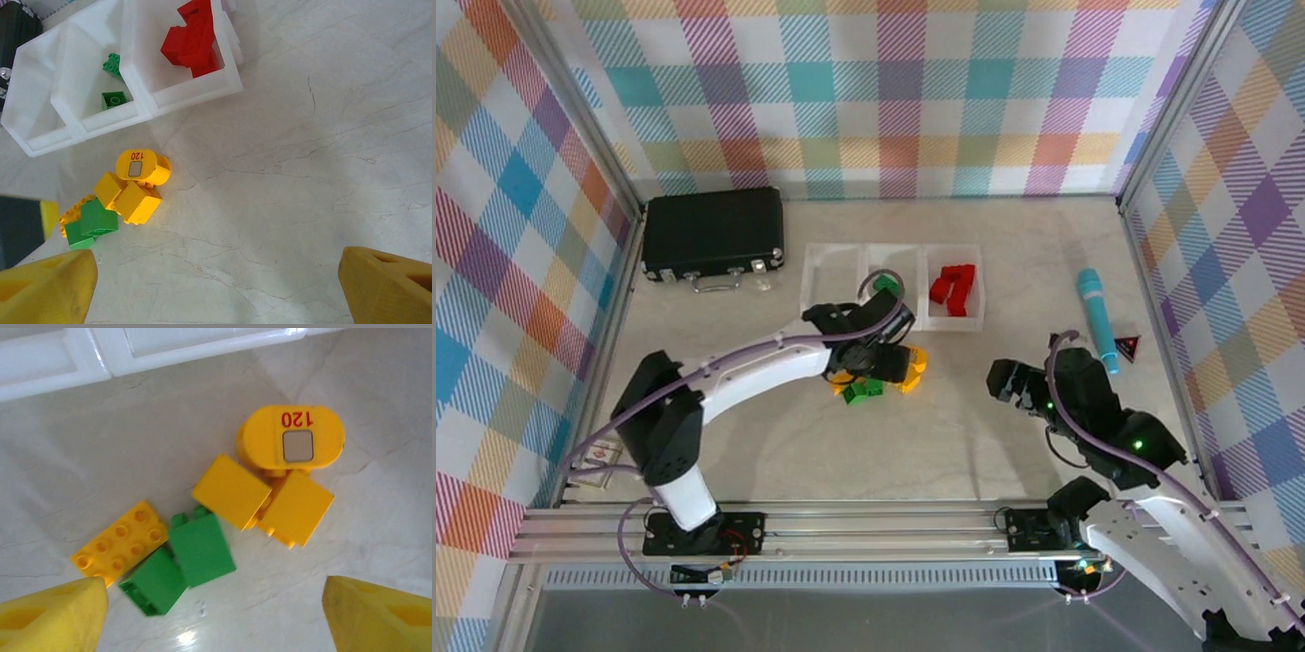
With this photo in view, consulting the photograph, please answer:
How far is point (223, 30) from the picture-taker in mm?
263

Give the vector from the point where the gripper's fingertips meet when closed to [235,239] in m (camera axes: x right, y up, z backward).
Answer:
(0.022, -0.045, -0.182)

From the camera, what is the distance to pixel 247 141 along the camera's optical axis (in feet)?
0.98

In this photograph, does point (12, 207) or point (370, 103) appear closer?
point (12, 207)

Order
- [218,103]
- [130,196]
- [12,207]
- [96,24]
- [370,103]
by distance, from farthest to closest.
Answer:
[96,24]
[218,103]
[130,196]
[370,103]
[12,207]

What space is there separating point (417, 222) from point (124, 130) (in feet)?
1.17

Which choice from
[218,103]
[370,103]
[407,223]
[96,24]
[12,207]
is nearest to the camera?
[12,207]

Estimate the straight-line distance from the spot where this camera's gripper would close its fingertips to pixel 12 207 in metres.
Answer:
0.18

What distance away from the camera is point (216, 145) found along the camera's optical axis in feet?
1.04

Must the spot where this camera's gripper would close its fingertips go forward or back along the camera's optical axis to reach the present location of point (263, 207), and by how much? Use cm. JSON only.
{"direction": "forward", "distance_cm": 17.9}

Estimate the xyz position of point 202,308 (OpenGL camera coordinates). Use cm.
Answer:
(-1.1, -14.9, -27.0)

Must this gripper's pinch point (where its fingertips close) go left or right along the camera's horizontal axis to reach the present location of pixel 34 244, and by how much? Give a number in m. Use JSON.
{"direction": "left", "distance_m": 0.142}

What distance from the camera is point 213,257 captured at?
0.917 feet

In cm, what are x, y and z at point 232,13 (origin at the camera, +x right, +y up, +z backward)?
(2.7, 20.5, -36.2)

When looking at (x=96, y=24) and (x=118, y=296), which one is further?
(x=96, y=24)

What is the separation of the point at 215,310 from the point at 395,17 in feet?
1.14

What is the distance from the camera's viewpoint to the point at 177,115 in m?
0.35

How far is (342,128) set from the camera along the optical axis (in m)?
0.26

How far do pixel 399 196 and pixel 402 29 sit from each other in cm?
16.8

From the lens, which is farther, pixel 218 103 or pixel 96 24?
pixel 96 24

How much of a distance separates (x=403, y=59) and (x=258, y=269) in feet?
0.81

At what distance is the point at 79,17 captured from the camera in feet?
1.26

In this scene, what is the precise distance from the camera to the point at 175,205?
31.6 centimetres

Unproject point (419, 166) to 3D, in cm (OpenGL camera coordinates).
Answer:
(17.7, -0.3, -22.4)

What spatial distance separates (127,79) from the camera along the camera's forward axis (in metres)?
0.31

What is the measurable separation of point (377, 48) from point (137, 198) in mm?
301

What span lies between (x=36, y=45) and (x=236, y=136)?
367 millimetres
